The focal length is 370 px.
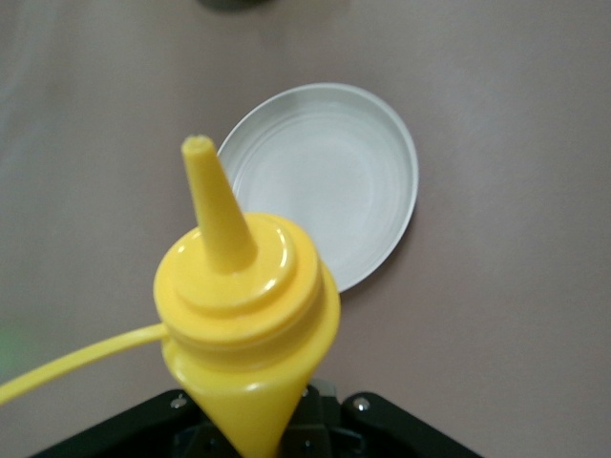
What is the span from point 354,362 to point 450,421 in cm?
7.7

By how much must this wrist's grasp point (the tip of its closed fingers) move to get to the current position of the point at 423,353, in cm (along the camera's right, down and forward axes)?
(9.7, 3.1, 10.9)

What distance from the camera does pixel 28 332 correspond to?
421 millimetres

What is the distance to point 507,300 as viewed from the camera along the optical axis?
0.262 meters

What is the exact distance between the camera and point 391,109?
0.333m

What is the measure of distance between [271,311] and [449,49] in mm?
336

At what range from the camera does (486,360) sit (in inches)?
10.14

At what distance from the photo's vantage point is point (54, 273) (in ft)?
1.416

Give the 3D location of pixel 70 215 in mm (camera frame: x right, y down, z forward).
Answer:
(-291, -19, 449)

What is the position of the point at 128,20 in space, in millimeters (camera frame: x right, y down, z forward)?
(-251, -294, 512)

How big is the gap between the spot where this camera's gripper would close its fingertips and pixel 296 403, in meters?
0.065

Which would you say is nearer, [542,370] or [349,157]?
[542,370]

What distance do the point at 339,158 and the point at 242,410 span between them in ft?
0.884

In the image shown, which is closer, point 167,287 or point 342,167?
point 167,287

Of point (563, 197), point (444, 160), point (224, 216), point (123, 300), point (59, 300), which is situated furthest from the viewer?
point (59, 300)

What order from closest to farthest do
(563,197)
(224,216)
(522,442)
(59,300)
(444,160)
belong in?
(224,216) → (522,442) → (563,197) → (444,160) → (59,300)

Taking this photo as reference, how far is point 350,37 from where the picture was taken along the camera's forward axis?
0.371 m

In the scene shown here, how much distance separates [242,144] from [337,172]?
10.1 cm

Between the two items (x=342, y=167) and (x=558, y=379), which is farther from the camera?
(x=342, y=167)

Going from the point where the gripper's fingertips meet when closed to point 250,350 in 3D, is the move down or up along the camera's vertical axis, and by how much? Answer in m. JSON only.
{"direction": "up", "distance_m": 0.033}

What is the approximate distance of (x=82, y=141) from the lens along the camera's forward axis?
1.561ft

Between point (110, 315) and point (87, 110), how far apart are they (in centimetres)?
28.5

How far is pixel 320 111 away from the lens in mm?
346

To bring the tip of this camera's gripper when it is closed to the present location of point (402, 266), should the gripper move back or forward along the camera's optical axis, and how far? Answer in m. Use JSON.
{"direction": "forward", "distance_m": 0.131}

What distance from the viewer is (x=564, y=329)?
0.246m

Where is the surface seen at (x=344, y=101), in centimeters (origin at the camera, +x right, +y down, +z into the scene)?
(3.3, -11.7, 33.5)

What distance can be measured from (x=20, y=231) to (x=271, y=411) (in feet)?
1.728
